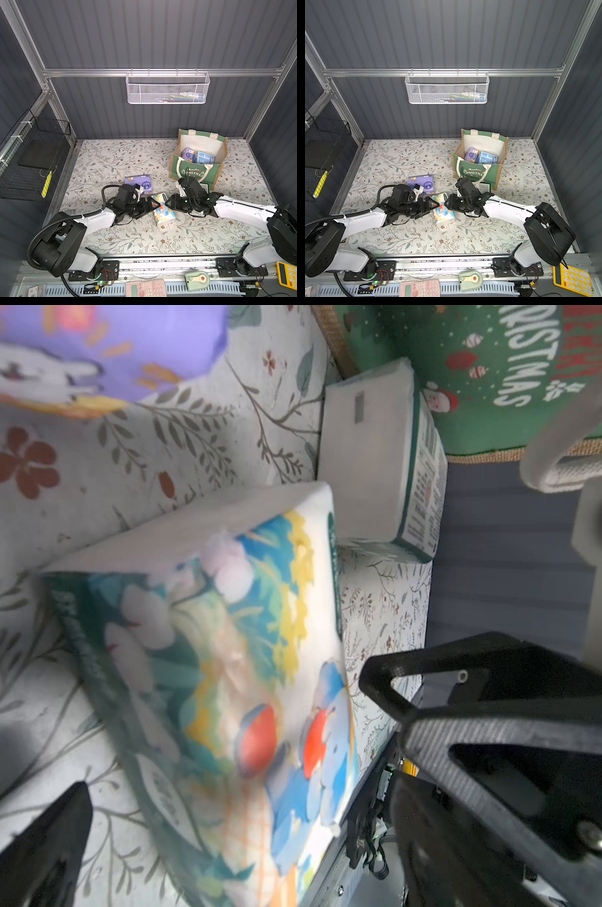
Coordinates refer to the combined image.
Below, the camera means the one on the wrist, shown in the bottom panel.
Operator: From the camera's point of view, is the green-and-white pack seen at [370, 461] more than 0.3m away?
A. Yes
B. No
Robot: B
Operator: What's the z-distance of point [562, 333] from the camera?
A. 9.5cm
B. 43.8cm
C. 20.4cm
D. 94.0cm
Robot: C
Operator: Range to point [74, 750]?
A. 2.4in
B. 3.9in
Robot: B
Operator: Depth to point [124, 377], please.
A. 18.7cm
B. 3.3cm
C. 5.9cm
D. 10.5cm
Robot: C
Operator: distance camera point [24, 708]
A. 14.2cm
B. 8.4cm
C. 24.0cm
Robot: B
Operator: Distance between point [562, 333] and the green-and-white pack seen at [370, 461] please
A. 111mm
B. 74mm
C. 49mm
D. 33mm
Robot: A
